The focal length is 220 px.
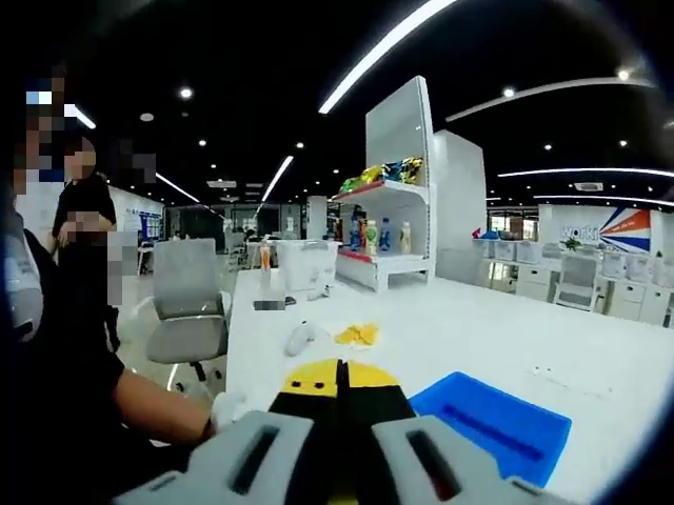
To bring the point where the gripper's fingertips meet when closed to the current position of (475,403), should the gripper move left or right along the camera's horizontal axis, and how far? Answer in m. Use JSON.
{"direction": "right", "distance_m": 0.188}

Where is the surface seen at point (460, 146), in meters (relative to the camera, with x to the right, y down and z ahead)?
(1.686, -1.594, 2.752)

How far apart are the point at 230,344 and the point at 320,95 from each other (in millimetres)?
2999

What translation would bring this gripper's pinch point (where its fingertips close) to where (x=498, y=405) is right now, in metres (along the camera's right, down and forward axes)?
(0.208, 0.168, 0.082)

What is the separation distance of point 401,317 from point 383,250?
72.8cm

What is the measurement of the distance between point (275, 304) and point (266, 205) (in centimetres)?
567.2

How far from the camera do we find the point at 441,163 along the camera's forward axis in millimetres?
2670

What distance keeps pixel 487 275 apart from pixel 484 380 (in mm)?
2559

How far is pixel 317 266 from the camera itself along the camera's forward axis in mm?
1077

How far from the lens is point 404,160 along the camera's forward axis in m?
1.145

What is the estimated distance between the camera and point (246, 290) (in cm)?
102.7

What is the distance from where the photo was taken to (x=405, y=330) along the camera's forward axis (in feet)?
2.041

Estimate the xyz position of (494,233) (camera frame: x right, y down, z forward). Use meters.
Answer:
(1.780, -0.243, 2.282)

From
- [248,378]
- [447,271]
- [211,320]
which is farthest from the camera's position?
[447,271]

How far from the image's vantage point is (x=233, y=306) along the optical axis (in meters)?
0.785

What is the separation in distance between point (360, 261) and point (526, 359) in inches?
35.21

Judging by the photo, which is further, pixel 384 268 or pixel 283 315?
pixel 384 268

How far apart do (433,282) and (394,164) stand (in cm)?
70.3

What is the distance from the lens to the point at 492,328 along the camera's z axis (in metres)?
0.569

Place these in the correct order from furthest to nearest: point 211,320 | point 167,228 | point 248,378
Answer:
point 167,228 > point 211,320 > point 248,378

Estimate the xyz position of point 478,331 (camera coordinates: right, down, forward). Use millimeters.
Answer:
(398, 242, 564)

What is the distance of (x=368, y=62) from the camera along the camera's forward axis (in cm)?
142.3

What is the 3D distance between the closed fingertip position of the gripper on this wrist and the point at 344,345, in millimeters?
456

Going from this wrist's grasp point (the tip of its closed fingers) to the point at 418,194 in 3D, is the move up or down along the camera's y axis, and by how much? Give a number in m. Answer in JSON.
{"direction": "up", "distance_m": 0.368}

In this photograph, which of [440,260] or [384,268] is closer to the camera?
[384,268]

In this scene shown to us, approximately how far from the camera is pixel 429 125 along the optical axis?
111.8 centimetres

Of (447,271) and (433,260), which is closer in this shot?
(433,260)
